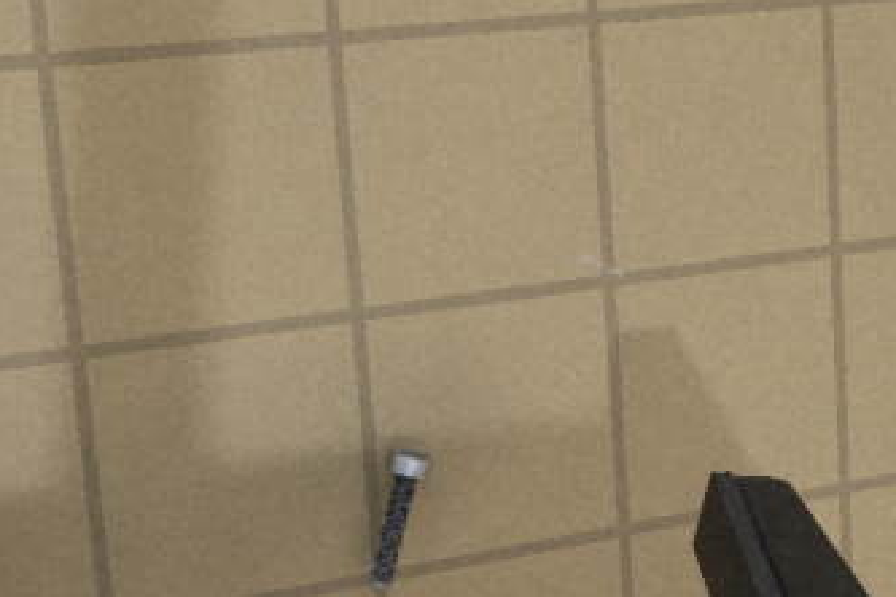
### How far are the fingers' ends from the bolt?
About 0.8 inches.

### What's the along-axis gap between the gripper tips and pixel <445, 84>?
About 1.6 inches.

